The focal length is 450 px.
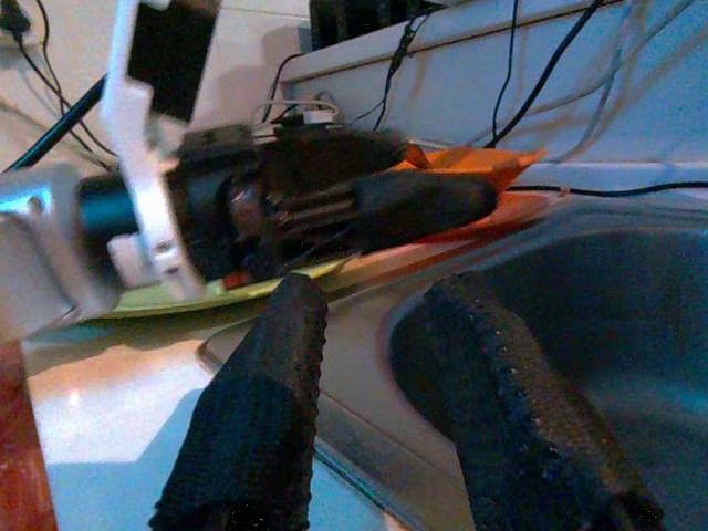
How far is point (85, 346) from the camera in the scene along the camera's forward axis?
9.43 inches

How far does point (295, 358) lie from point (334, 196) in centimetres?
9.7

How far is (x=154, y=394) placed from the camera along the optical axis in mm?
187

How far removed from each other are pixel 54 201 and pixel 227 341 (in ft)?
0.339

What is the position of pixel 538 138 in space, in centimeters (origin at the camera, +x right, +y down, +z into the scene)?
(22.3, -14.3, 53.1)

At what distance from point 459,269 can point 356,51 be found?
532mm

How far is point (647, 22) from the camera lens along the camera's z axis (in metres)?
0.408

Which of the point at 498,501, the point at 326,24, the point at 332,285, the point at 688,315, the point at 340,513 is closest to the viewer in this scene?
the point at 498,501

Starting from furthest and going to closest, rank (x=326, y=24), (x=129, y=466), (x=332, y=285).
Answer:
(x=326, y=24) > (x=332, y=285) > (x=129, y=466)

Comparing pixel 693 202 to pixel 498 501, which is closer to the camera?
pixel 498 501

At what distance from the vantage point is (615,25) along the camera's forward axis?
16.79 inches

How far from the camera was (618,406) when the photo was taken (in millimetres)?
391

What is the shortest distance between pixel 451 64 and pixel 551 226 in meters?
0.292

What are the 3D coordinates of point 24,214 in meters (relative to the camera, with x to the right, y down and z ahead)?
(-0.107, -0.014, 0.146)

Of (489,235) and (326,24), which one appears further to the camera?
(326,24)

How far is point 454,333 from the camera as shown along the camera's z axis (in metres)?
0.086

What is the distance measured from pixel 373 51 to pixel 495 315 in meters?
0.685

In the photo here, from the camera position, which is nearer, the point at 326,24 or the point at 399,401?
the point at 399,401

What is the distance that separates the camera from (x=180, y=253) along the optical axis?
6.09 inches

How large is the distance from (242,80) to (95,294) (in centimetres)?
78.0

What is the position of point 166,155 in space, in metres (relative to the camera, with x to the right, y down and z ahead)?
(-0.064, -0.035, 0.152)

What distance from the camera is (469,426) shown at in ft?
0.240

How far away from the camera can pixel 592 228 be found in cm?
39.0
